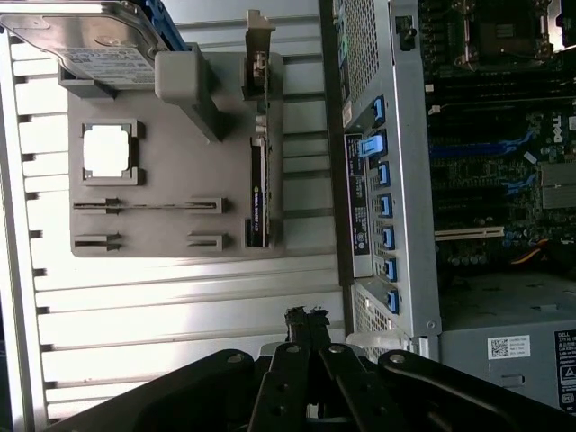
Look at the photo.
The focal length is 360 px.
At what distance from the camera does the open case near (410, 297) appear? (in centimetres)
Roughly 20.2 centimetres
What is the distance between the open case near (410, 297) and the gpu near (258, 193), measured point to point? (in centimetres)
Roughly 14.3 centimetres
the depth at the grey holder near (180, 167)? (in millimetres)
Roughly 360 millimetres
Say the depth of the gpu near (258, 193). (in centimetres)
Roughly 28.7 centimetres
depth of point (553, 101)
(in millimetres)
Roughly 343 millimetres
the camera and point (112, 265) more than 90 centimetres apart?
No
